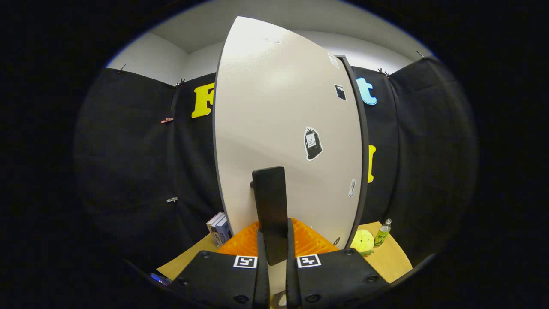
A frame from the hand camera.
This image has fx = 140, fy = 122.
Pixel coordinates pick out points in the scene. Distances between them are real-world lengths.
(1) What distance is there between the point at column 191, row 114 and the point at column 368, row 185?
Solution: 144.0 cm
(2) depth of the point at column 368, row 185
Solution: 88.0 cm
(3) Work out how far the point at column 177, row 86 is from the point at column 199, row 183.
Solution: 97.7 cm
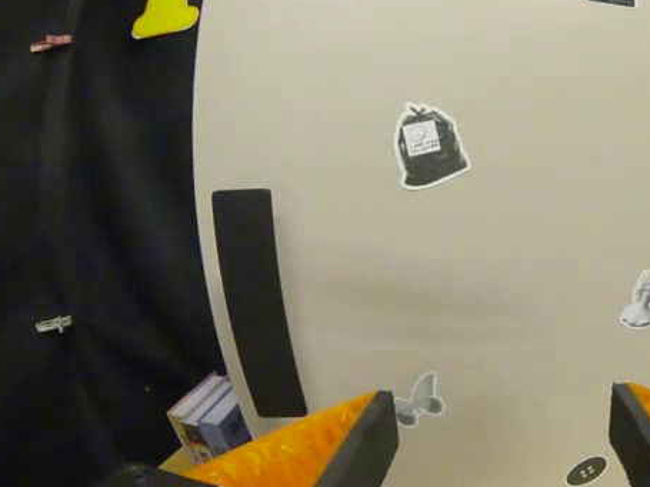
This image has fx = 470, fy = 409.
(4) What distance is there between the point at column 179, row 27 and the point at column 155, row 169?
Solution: 31.9 cm
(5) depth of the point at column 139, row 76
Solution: 87.2 cm
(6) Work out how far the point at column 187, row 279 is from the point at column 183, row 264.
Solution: 3.3 cm
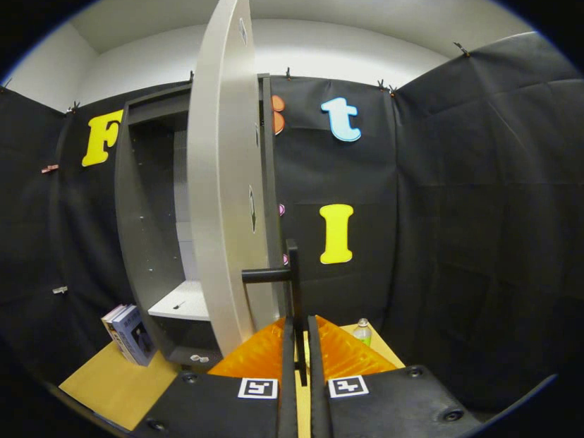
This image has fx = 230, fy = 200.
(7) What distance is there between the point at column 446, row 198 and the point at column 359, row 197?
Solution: 40.8 cm
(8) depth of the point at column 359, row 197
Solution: 105.5 cm
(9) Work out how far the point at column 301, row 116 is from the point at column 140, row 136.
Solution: 72.9 cm
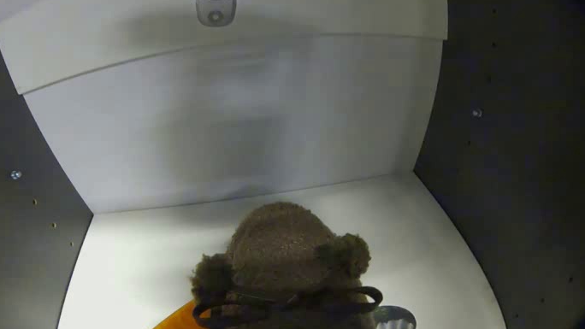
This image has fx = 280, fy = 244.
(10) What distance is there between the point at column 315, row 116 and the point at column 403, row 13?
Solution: 12.2 cm
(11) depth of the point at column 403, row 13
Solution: 17.2 cm
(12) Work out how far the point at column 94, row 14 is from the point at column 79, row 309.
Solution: 25.6 cm
